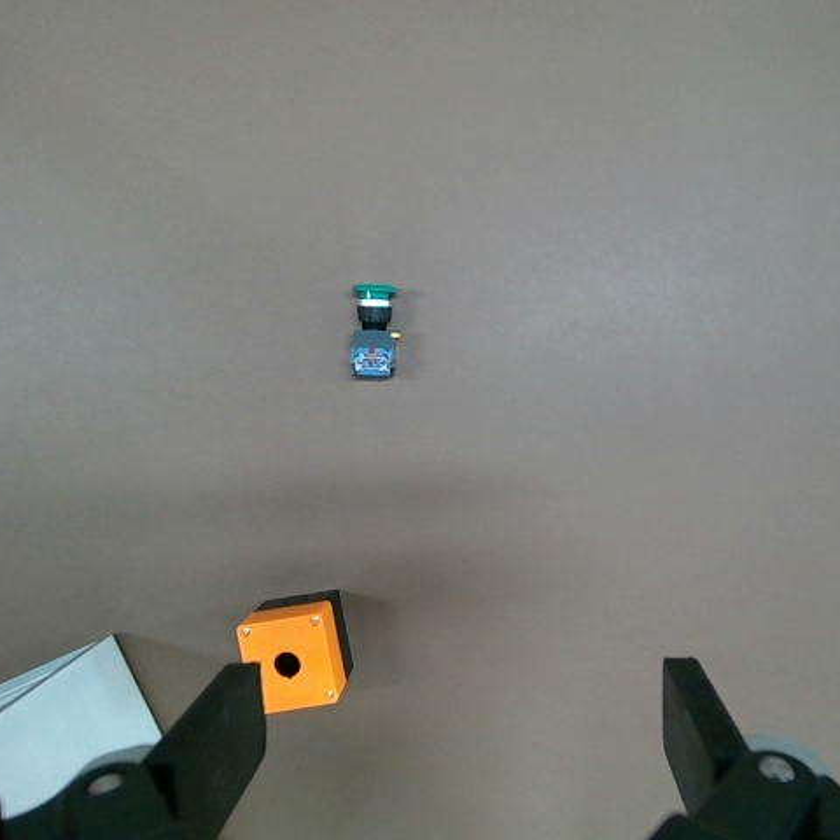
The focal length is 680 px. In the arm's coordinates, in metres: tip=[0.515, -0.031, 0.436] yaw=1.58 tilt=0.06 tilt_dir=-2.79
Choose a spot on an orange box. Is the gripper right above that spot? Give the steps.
Orange box: at (296, 637)
Spot straight below the gripper: (500, 458)
Error right in the picture ≈ -0.166 m
Error up in the picture ≈ -0.139 m
Picture right, in the arm's axes = (cos(yaw), sin(yaw)) = (cos(1.58), sin(1.58)) = (-0.009, 1.000)
Picture up, in the arm's axes = (-sin(yaw), cos(yaw)) = (-1.000, -0.009)
Move = error right × picture right + error up × picture up = -0.166 × (-0.009, 1.000) + (-0.139) × (-1.000, -0.009) = (0.140, -0.165) m
Target = tip + move = (0.515, -0.031) + (0.140, -0.165) = (0.655, -0.196) m
Distance to move = √(0.140² + (-0.165)²) = 0.216 m
Lined up (within 0.02 m)? 0.216 ≥ 0.02, so no
